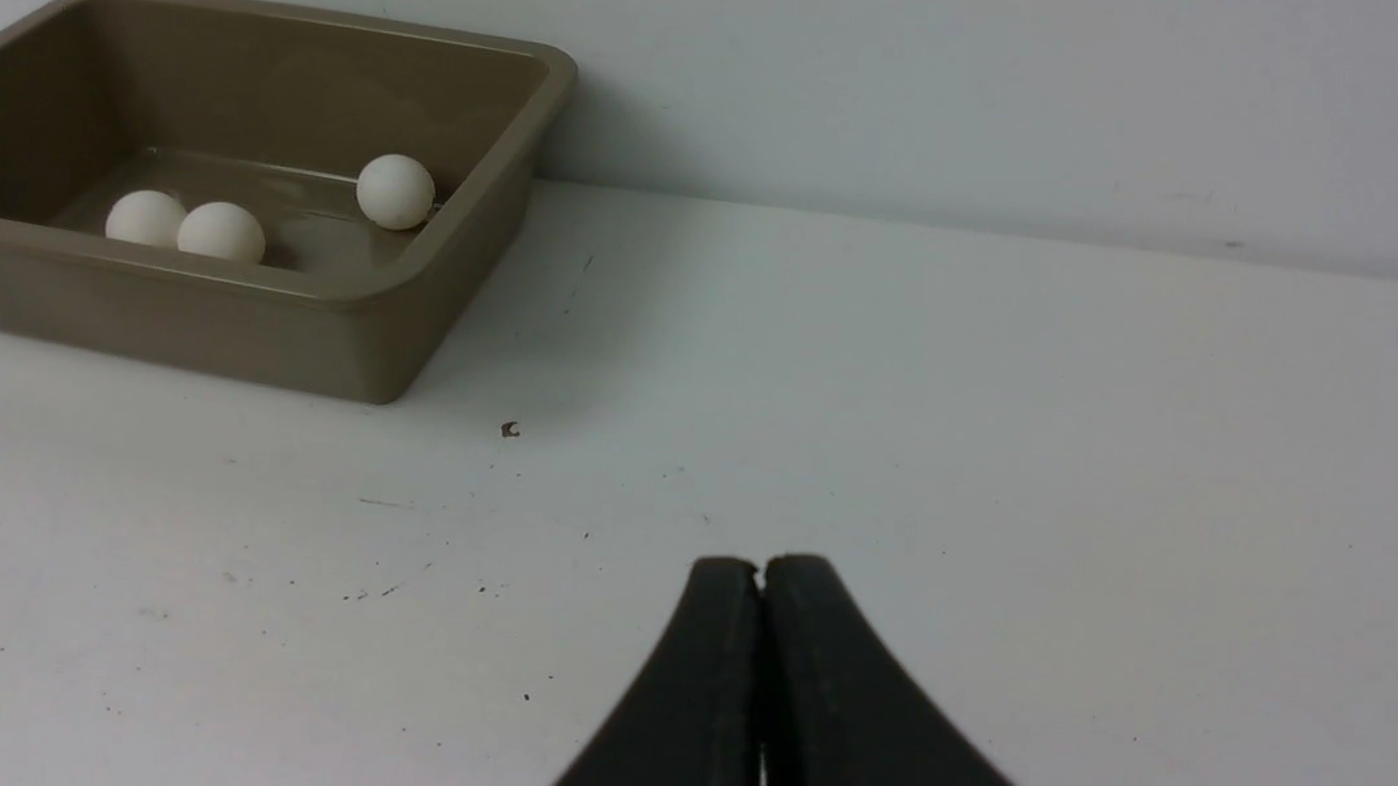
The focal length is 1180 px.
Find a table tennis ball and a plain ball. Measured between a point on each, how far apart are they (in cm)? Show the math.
Table tennis ball: at (391, 188), depth ≈ 61.9 cm
Plain ball: at (149, 214), depth ≈ 59.3 cm
Offset in the image plane ≈ 11.4 cm
Depth offset = 61.9 - 59.3 = 2.6 cm
Straight-line distance = √(offset in the image plane² + depth offset²) = √(11.4² + 2.6²) = 11.7 cm
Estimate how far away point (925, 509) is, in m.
0.50
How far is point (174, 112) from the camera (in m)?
0.69
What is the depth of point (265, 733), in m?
0.41
